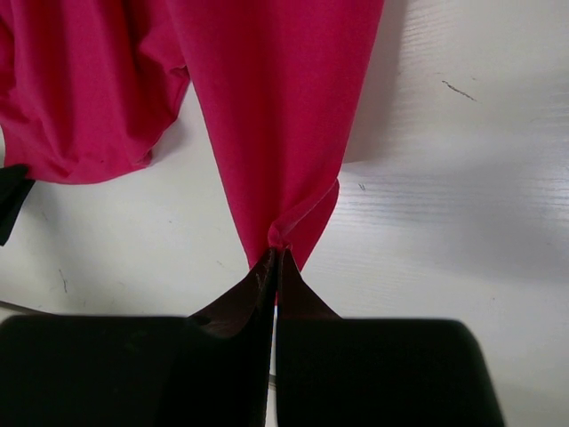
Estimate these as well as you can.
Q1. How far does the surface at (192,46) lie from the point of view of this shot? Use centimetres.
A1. 17.7 centimetres

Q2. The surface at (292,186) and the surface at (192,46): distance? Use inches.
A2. 3.5 inches

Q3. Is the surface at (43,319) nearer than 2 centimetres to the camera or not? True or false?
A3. False

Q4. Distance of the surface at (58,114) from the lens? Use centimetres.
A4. 29.1 centimetres

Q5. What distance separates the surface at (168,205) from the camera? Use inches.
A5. 11.6 inches

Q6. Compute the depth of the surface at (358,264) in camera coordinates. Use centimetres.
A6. 23.8 centimetres

